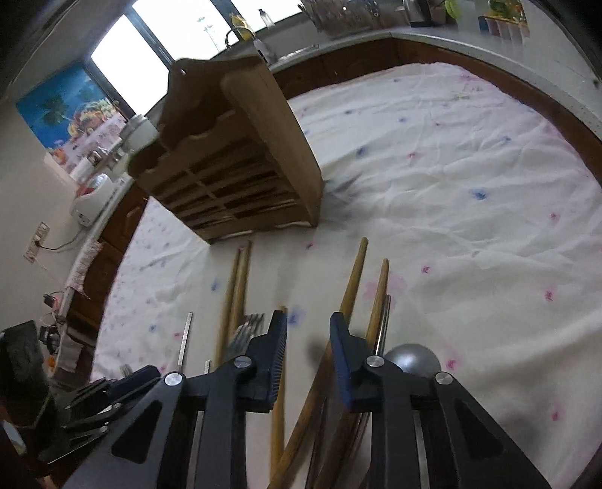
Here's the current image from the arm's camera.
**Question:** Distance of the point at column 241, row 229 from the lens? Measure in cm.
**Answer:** Close to 22.5 cm.

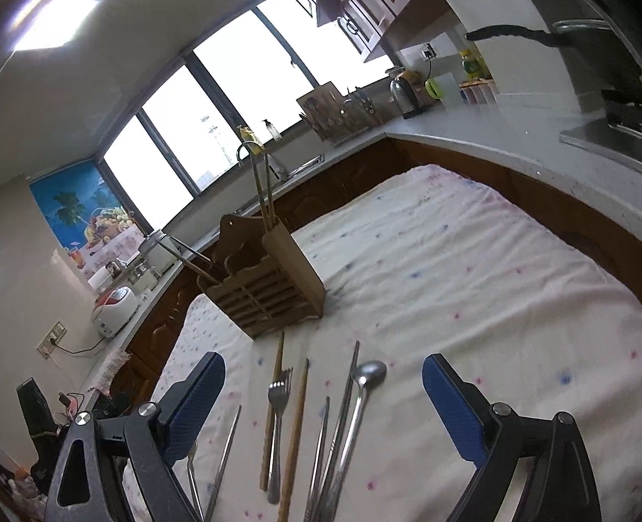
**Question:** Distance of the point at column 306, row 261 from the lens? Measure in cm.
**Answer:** Close to 39.0 cm.

